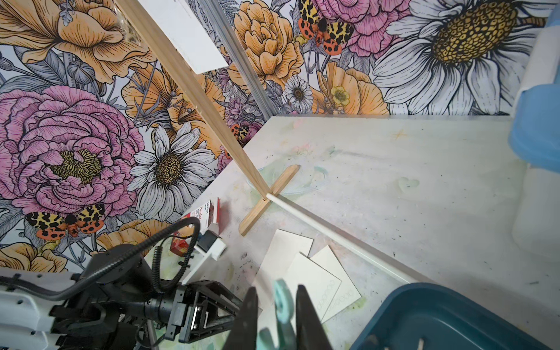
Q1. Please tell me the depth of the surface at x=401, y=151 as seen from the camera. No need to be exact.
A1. Approximately 41 cm.

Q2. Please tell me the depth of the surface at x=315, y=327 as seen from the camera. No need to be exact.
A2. Approximately 7 cm.

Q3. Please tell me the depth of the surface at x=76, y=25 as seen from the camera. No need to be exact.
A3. Approximately 47 cm.

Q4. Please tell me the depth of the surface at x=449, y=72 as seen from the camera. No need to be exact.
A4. Approximately 38 cm.

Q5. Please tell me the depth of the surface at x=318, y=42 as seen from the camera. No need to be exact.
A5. Approximately 51 cm.

